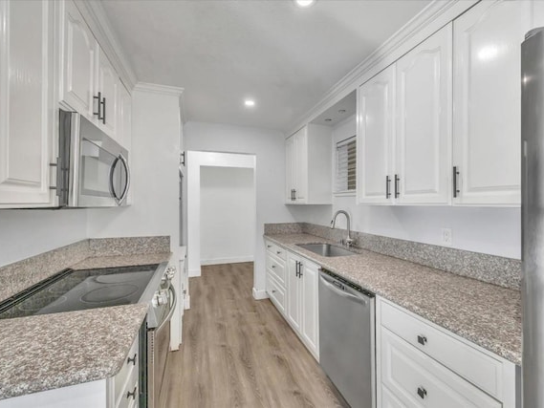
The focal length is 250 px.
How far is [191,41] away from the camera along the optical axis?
1.66 metres

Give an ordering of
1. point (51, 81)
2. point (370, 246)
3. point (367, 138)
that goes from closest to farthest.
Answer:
point (51, 81), point (367, 138), point (370, 246)

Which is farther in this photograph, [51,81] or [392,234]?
[392,234]

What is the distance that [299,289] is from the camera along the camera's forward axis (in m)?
2.33

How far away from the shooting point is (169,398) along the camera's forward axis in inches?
68.2

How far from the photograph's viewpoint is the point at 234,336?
2525 millimetres

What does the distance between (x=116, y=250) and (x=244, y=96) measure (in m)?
1.87

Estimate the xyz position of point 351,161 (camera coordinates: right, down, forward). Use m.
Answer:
(0.86, -0.45, 2.67)

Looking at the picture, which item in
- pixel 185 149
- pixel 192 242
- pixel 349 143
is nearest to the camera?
pixel 349 143

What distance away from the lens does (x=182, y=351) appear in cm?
228

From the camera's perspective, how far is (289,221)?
3.59 metres

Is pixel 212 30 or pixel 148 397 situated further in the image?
pixel 212 30

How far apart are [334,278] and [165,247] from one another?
1555 mm

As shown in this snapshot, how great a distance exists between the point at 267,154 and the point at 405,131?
86.3 inches

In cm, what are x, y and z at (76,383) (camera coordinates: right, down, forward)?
(-52, 48, 67)

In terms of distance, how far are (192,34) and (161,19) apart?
0.19m

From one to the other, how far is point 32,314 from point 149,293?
0.44m

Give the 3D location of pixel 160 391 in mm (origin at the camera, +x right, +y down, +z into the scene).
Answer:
(-643, 1083, 1445)

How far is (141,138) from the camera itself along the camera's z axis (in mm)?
2262

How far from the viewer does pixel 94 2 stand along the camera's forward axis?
1.30 meters

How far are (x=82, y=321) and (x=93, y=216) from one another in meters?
1.50

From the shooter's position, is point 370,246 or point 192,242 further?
point 192,242

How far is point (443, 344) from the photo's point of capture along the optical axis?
38.4 inches
